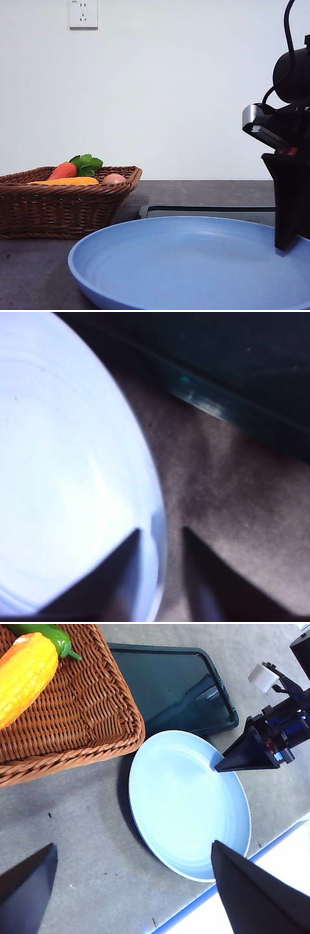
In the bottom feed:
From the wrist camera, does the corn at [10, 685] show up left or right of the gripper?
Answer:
Left.
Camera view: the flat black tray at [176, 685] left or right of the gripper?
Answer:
Right.
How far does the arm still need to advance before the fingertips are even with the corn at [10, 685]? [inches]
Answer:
6.8 in.
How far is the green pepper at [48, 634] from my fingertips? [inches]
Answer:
11.3 in.
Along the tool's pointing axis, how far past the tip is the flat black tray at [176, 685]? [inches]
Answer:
15.6 in.
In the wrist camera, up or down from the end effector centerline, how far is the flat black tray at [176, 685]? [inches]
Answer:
Up by 1.8 in.
